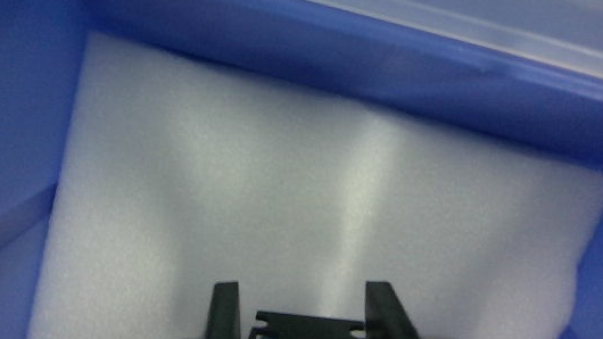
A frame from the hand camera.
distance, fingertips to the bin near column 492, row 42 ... 0.09 metres
